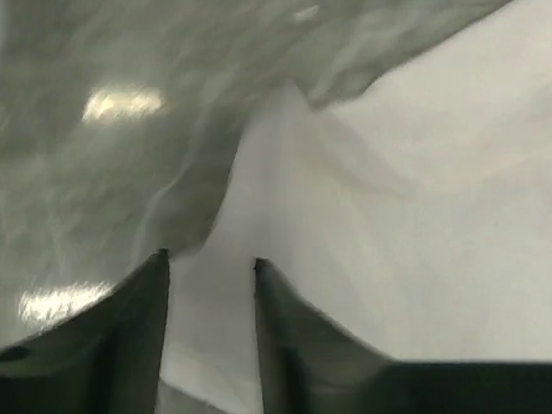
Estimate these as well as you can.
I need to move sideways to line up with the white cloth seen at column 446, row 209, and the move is 13.0 cm right.
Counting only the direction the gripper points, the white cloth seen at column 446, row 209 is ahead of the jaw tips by 9.9 cm.
